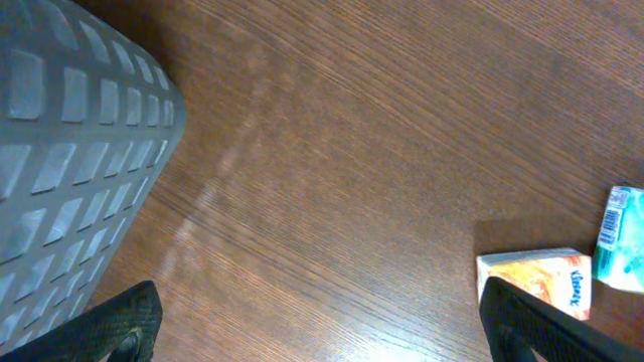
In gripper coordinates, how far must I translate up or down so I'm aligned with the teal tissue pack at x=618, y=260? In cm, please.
9cm down.
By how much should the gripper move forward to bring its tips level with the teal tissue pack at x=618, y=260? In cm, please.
12cm.
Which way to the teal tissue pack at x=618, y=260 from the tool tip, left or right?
Right.
